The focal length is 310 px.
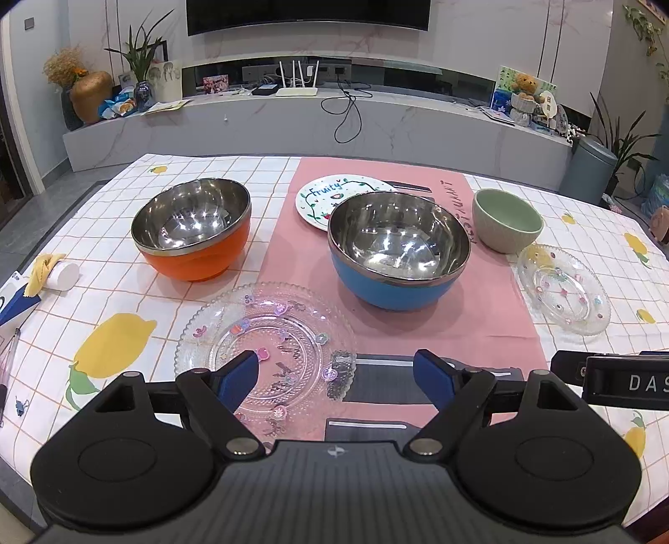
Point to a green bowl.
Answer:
(506,220)

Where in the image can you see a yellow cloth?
[37, 274]

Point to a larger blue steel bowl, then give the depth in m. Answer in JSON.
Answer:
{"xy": [397, 251], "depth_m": 0.303}

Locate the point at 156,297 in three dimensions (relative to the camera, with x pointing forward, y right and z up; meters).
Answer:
(0.289, -0.186, -0.017)

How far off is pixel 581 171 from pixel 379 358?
1.637 m

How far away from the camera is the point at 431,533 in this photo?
0.036 metres

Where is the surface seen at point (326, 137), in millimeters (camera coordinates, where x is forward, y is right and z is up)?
(1383, -39, 688)

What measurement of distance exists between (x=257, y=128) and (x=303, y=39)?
1.796 feet

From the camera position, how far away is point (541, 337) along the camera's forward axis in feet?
0.878

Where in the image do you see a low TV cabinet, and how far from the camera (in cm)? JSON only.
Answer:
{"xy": [335, 121], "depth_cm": 132.3}

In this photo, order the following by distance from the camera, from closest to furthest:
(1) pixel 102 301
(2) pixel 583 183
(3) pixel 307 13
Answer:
(1) pixel 102 301 < (3) pixel 307 13 < (2) pixel 583 183

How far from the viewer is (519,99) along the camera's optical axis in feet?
3.964

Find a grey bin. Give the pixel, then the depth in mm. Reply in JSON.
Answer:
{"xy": [591, 167], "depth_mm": 1079}

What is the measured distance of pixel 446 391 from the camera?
0.105 meters

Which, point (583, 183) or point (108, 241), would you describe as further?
point (583, 183)

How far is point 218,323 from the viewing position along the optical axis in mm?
264

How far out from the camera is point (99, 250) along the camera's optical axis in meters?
0.342

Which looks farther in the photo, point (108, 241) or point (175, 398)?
point (108, 241)

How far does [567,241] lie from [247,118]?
4.691 ft

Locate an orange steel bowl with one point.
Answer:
(192, 234)

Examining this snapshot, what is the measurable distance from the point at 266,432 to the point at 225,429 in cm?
16.2

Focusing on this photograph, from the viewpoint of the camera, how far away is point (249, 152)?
57.61 inches

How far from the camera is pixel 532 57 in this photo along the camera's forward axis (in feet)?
3.624
